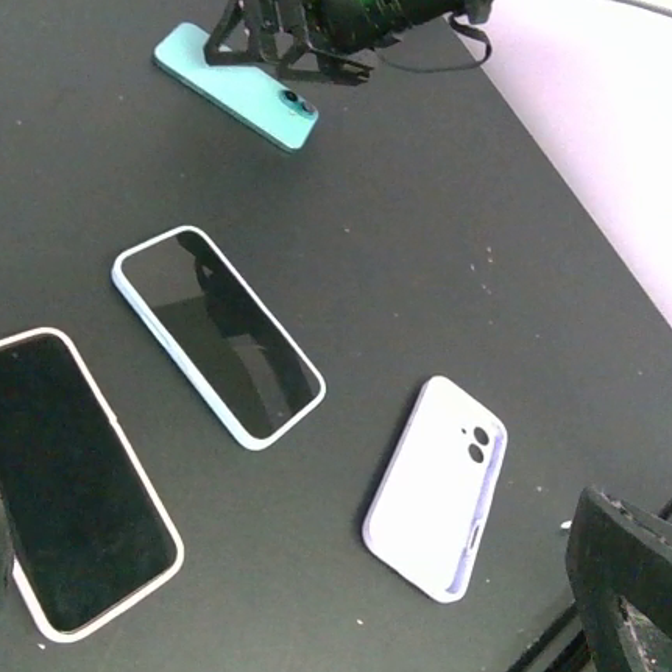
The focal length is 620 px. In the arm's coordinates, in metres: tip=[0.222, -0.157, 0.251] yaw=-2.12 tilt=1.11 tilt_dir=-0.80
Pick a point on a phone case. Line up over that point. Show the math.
Phone case: pixel (427, 515)
Going straight down, the gripper lands at: (50, 660)
Error right in the picture ≈ 0.220 m
Error up in the picture ≈ 0.096 m
Picture right, in the arm's axes = (cos(yaw), sin(yaw)) = (cos(-2.12), sin(-2.12)) = (-0.522, -0.853)
Picture up, in the arm's axes = (-sin(yaw), cos(yaw)) = (0.853, -0.522)
Move = error right × picture right + error up × picture up = 0.220 × (-0.522, -0.853) + 0.096 × (0.853, -0.522) = (-0.033, -0.238) m
Goal = tip + move = (0.222, -0.157) + (-0.033, -0.238) = (0.189, -0.395) m
Length of the move = √((-0.033)² + (-0.238)²) = 0.240 m
Already lined up (within 0.02 m)? 0.240 ≥ 0.02, so no
